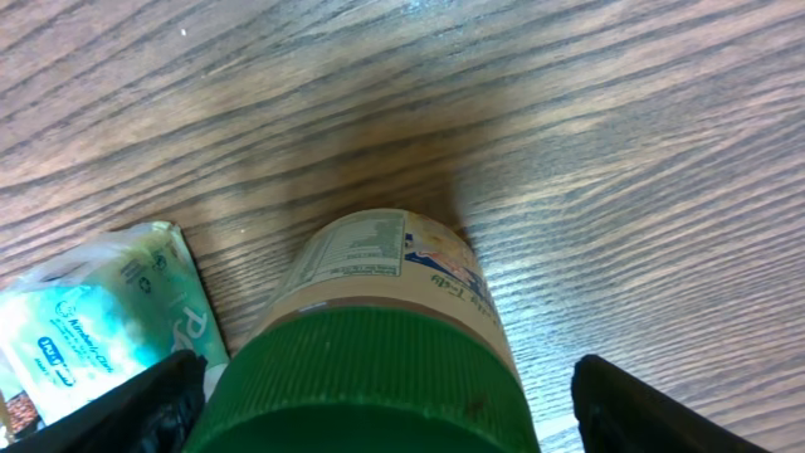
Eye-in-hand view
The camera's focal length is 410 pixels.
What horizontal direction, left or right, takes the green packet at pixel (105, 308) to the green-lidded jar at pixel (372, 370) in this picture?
Right
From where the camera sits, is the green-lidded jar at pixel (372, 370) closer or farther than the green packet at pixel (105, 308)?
Closer
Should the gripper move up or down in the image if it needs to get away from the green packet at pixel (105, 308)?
Down
